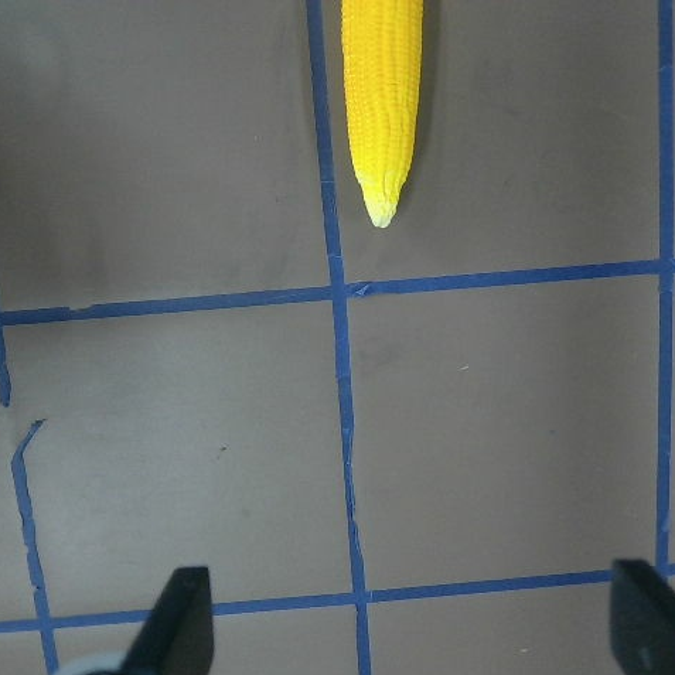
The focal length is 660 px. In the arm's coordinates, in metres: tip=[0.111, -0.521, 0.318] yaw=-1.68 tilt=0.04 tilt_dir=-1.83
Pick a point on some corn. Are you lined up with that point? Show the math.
Corn: at (381, 29)
Where the gripper would land: (362, 374)
Error right in the image ≈ 0.013 m
Error up in the image ≈ 0.218 m
Image right, in the arm's axes = (cos(yaw), sin(yaw)) = (cos(-1.68), sin(-1.68)) = (-0.109, -0.994)
Image up, in the arm's axes = (-sin(yaw), cos(yaw)) = (0.994, -0.109)
Move = error right * image right + error up * image up = 0.013 * (-0.109, -0.994) + 0.218 * (0.994, -0.109) = (0.215, -0.037) m
Goal = tip + move = (0.111, -0.521) + (0.215, -0.037) = (0.326, -0.558) m
Length of the move = sqrt(0.215^2 + (-0.037)^2) = 0.218 m
Lined up (within 0.02 m)? 0.218 >= 0.02, so no
